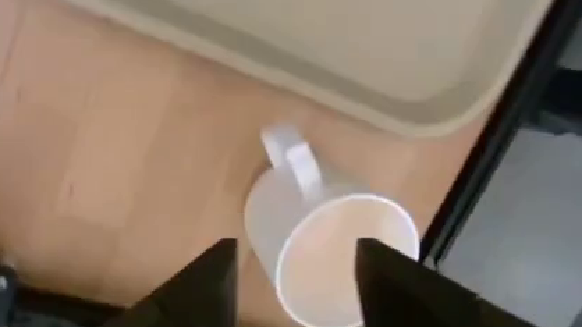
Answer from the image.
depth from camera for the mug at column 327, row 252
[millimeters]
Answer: 330
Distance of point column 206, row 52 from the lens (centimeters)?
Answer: 25.9
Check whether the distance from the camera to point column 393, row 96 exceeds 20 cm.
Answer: yes
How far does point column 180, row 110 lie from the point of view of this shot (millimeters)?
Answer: 280
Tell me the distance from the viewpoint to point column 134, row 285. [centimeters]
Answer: 30.8
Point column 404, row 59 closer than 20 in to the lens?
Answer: yes
